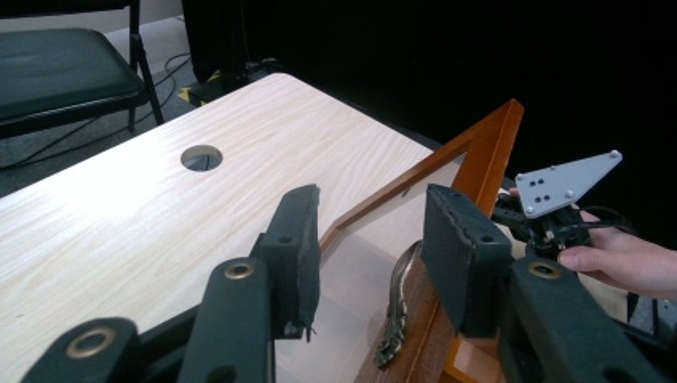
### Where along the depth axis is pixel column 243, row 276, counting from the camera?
Its depth is about 70 mm.

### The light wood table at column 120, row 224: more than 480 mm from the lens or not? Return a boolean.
False

